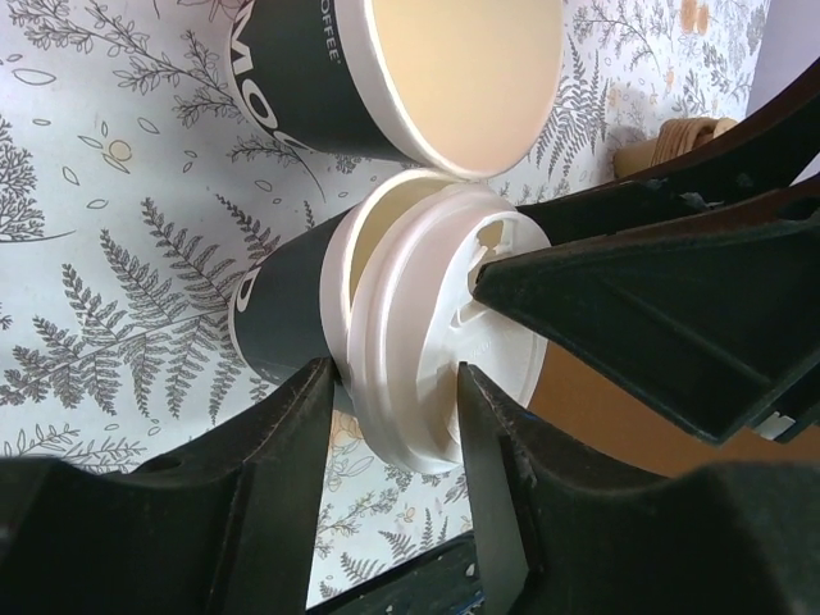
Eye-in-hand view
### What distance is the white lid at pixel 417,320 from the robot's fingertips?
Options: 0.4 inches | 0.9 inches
0.9 inches

